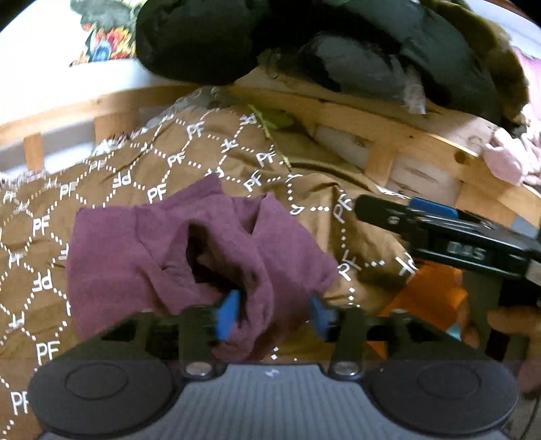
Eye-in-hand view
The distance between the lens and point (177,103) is 19.2 inches.
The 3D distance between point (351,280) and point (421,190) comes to 11.8 inches.
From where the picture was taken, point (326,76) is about 14.8 inches away.
